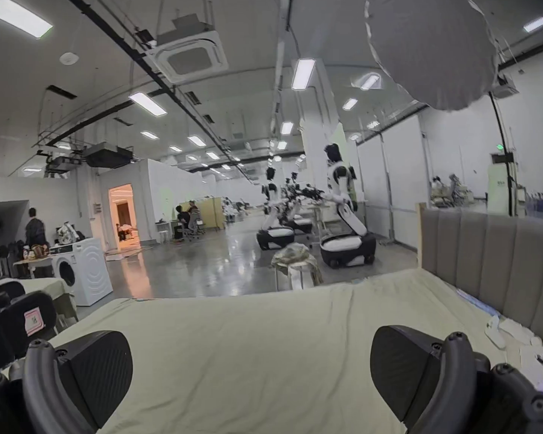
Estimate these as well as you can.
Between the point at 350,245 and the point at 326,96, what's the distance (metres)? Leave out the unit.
5.20
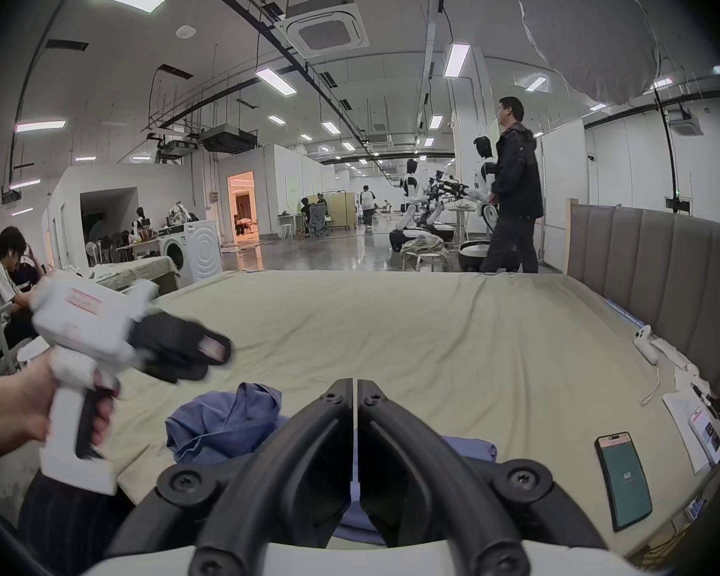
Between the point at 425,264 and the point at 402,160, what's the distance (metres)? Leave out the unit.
7.37
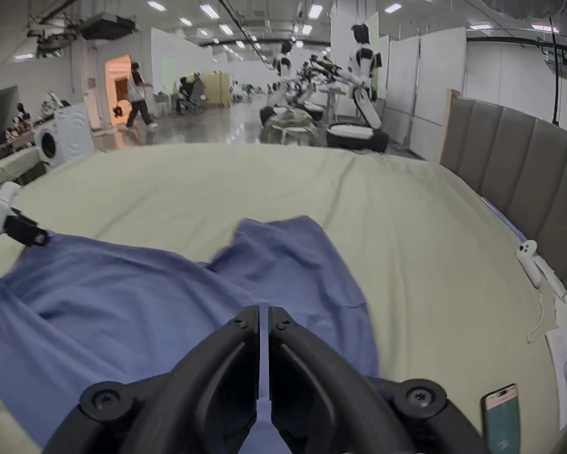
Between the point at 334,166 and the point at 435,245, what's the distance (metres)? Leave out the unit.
0.42
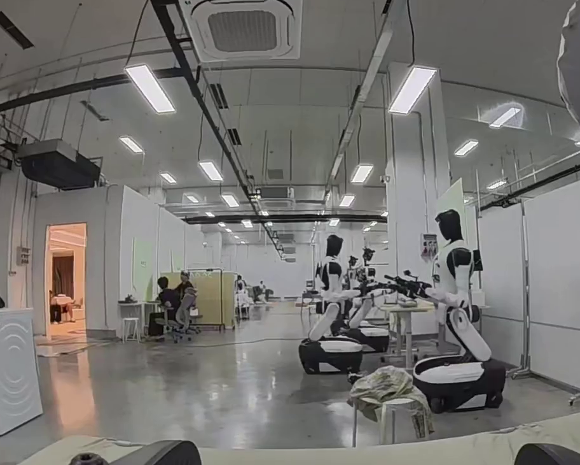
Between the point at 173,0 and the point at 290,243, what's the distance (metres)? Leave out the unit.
6.33
